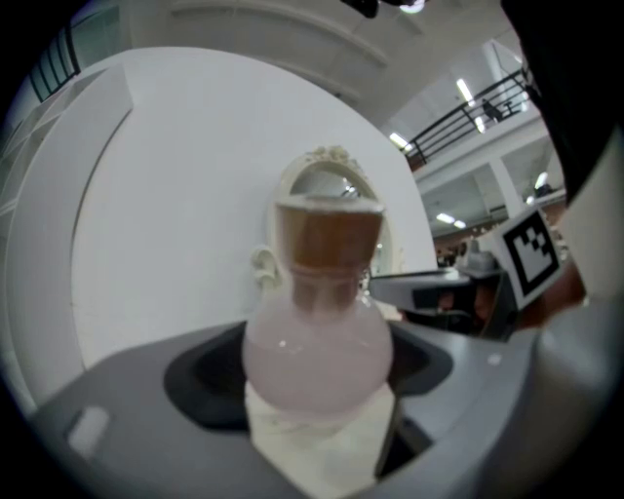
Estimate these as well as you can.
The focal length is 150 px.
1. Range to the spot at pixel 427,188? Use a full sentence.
The camera is separated from the spot at pixel 427,188 by 237.3 centimeters.
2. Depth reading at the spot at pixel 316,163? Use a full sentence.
The camera is separated from the spot at pixel 316,163 by 48.1 centimeters.
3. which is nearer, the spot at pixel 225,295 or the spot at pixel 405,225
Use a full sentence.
Measured from the camera, the closer of the spot at pixel 225,295 and the spot at pixel 405,225 is the spot at pixel 225,295.
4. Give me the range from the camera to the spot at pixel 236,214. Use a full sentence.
From where the picture was taken, the spot at pixel 236,214 is about 38.9 centimeters away.
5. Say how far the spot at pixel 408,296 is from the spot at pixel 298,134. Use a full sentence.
Between the spot at pixel 408,296 and the spot at pixel 298,134, the distance is 71.1 centimeters.
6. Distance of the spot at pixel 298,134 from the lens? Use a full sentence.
The spot at pixel 298,134 lies at roughly 54.8 centimeters from the camera.
